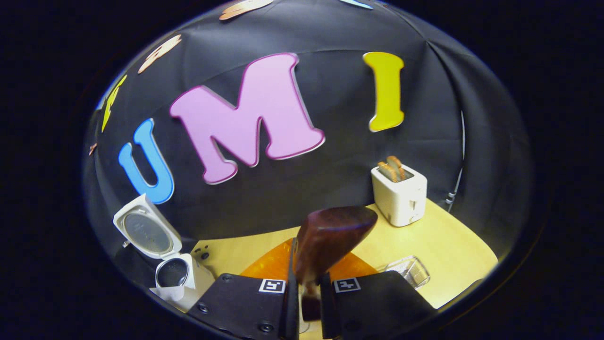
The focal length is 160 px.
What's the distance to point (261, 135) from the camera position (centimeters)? 34.3cm.
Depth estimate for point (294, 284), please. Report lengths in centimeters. 6.9cm.
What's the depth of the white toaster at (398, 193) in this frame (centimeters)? 33.9cm.
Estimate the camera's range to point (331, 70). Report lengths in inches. 11.3in.
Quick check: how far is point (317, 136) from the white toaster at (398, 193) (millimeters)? 274mm.
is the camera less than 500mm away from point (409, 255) Yep.
